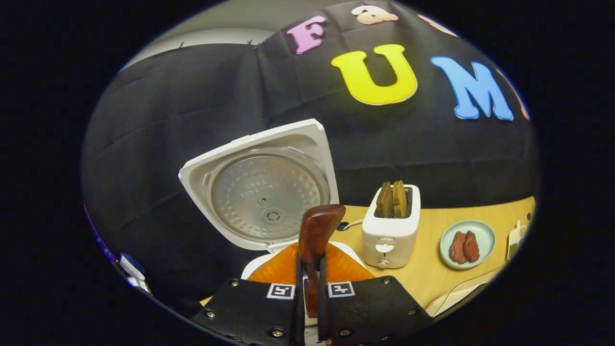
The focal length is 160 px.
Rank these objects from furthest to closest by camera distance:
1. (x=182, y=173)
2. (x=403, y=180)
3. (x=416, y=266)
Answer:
(x=403, y=180), (x=416, y=266), (x=182, y=173)

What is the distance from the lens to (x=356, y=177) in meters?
0.717

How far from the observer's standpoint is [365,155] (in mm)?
649

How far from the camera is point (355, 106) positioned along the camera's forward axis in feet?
1.917

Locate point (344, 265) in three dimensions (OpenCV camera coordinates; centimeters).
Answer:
(2.6, 7.4, 9.1)

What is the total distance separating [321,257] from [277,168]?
0.158 meters

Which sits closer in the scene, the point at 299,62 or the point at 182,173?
the point at 182,173

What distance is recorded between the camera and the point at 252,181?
0.748ft

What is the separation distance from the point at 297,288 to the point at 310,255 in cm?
3.6

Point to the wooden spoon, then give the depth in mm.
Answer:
(314, 235), 93 mm

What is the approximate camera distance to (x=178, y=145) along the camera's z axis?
0.621 metres

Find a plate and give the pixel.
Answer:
(467, 243)

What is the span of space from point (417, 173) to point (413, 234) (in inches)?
15.36

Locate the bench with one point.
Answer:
[432, 278]

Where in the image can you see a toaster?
[390, 230]

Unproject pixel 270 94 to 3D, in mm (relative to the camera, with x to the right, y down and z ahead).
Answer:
(-258, -620, 895)

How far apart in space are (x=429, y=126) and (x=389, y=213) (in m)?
0.416

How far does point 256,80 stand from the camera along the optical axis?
87.0 cm

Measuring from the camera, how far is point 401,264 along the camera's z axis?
0.278m

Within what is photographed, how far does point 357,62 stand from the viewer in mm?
445

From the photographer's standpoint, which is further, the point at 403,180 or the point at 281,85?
the point at 281,85
